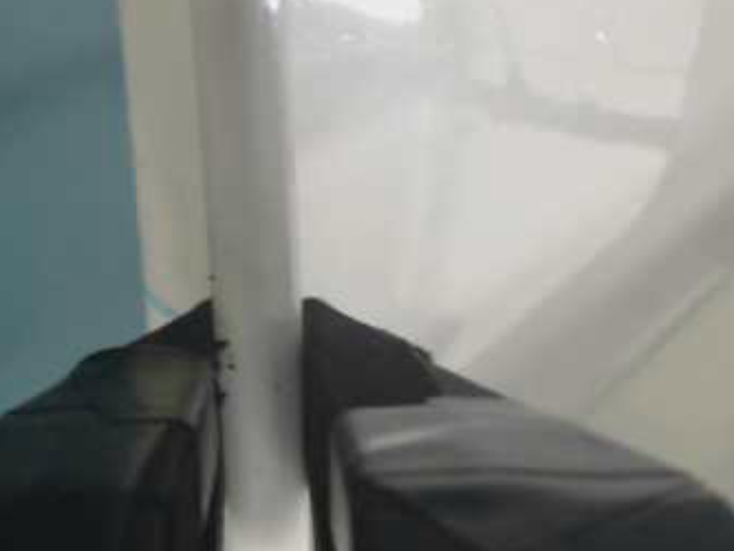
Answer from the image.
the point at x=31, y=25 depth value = 16 in
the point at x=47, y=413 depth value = 4 in
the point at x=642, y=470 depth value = 4 in
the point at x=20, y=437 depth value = 4 in
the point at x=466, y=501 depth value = 4 in
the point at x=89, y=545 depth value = 3 in
